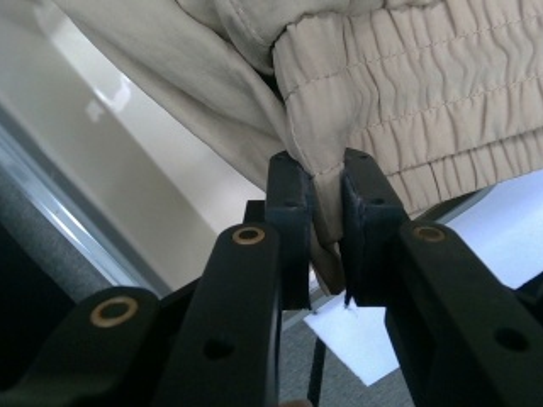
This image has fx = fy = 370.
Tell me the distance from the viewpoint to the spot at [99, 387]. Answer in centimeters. around 5 centimeters
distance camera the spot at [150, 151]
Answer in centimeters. around 27 centimeters
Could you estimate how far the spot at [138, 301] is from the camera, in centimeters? around 6 centimeters
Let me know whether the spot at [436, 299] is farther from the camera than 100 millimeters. no
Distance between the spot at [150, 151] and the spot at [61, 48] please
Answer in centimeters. around 9 centimeters
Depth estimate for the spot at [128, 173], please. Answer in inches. around 10 inches
